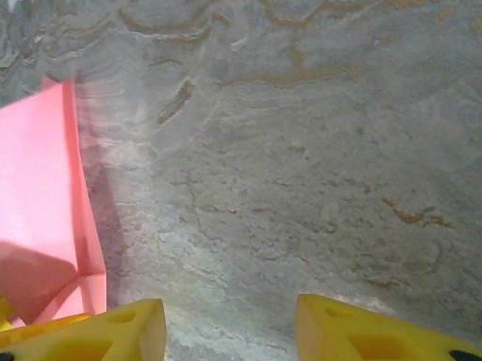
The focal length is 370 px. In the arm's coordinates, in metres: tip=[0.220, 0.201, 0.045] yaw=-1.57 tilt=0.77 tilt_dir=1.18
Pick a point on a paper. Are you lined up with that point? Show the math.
Paper: at (42, 259)
Spot straight below the gripper: (295, 274)
Error right in the image: about -0.126 m
Error up in the image: about -0.019 m, ignoring height (the point only appears above the landing spot because of the viewpoint)
Image right, in the arm's axes = (cos(yaw), sin(yaw)) = (cos(-1.57), sin(-1.57)) = (0.001, -1.000)
Image up, in the arm's axes = (-sin(yaw), cos(yaw)) = (1.000, 0.001)
Move = error right * image right + error up * image up = -0.126 * (0.001, -1.000) + (-0.019) * (1.000, 0.001) = (-0.019, 0.126) m
Target = tip + move = (0.220, 0.201) + (-0.019, 0.126) = (0.201, 0.327) m
Distance to move = sqrt((-0.019)^2 + 0.126^2) = 0.127 m
Lined up (within 0.02 m)? 0.127 >= 0.02, so no
